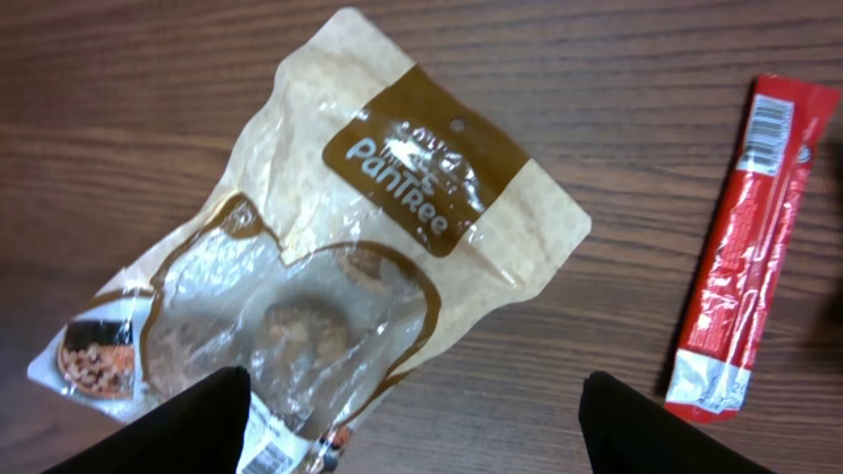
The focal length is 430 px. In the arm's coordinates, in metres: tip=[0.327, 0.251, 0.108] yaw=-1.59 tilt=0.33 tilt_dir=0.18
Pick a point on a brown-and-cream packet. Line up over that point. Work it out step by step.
Brown-and-cream packet: pixel (385, 224)
Where the gripper would land: (433, 295)
Gap right in the image ≈ -0.021 m
Gap up in the image ≈ 0.031 m
Image right, in the arm's axes = (cos(yaw), sin(yaw)) = (cos(-1.59), sin(-1.59)) = (-0.019, -1.000)
Image up, in the arm's axes = (-sin(yaw), cos(yaw)) = (1.000, -0.019)
Move = gap right * image right + gap up * image up = -0.021 * (-0.019, -1.000) + 0.031 * (1.000, -0.019) = (0.031, 0.020) m
Goal = tip + move = (0.327, 0.251) + (0.031, 0.020) = (0.358, 0.271) m
Length of the move = sqrt(0.031^2 + 0.020^2) = 0.037 m
Already lined up (within 0.02 m)? 0.037 >= 0.02, so no
